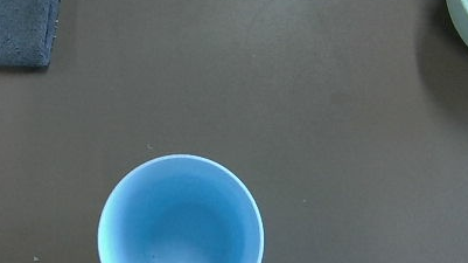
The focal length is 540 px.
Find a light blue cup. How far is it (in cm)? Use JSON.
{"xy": [180, 223], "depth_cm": 33.0}
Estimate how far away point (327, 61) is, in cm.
35.6
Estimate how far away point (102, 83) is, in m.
0.363
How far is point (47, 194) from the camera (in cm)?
34.4
